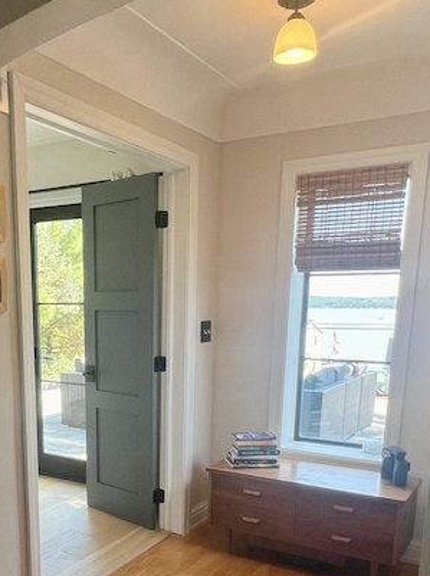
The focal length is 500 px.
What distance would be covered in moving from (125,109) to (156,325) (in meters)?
1.12

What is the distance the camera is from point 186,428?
3005 mm

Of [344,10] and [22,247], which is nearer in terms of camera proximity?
[22,247]

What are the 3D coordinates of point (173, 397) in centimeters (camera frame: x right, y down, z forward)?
(-25, 69, 301)

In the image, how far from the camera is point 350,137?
3.02 metres

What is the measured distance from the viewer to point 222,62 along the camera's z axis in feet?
9.69

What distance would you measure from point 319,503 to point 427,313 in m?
1.17

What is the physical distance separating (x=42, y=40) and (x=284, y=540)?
242 cm

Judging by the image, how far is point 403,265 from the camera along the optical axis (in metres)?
2.80

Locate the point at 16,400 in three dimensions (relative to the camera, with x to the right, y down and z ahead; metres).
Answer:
(-0.79, 0.47, 1.99)

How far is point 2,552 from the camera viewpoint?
1.87 metres

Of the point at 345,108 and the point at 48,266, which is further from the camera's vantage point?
the point at 48,266

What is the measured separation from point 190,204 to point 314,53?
3.62 ft

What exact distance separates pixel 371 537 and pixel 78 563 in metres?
1.62

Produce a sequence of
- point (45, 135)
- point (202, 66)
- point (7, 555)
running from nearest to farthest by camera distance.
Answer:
point (7, 555) → point (202, 66) → point (45, 135)

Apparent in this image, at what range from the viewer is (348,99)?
301 cm

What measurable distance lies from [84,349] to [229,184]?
161 cm

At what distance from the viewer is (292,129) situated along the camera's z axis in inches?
126

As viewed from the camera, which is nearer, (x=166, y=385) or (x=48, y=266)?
(x=166, y=385)

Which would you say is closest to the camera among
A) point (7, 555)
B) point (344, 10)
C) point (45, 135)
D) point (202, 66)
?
point (7, 555)

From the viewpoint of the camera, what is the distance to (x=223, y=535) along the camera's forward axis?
2889mm

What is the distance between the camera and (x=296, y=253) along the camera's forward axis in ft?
10.3

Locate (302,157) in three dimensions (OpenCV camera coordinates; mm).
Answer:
(519, -710, 3154)
